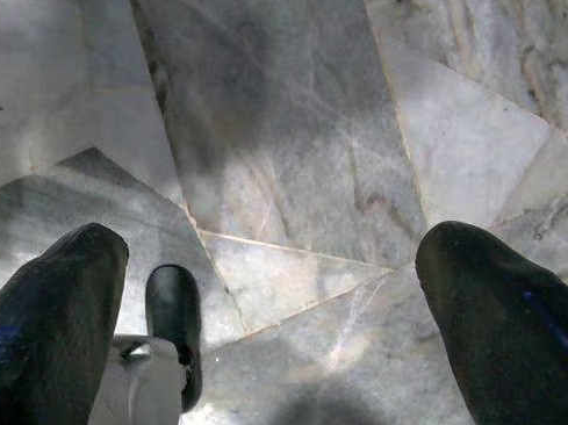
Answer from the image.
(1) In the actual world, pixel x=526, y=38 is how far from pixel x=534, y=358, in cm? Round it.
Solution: I'd say 77 centimetres.
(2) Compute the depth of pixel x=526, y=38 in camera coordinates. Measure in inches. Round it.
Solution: Maybe 28 inches.
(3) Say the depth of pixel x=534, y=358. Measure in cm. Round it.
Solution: Its depth is about 7 centimetres.
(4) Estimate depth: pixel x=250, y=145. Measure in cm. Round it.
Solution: The camera is 65 centimetres from pixel x=250, y=145.
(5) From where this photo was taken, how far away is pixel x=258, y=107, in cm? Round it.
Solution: Roughly 65 centimetres from the viewpoint.
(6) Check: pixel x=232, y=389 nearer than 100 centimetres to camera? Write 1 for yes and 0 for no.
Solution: 1
